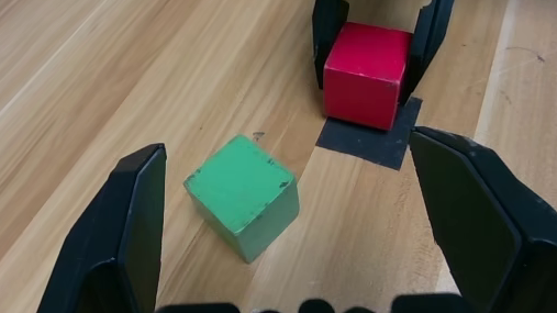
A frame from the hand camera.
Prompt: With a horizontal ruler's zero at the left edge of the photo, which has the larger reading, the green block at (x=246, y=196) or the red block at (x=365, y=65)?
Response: the red block

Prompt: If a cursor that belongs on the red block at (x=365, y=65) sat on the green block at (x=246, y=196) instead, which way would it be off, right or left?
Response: left

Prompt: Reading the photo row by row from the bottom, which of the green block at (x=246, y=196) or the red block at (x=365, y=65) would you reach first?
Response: the green block

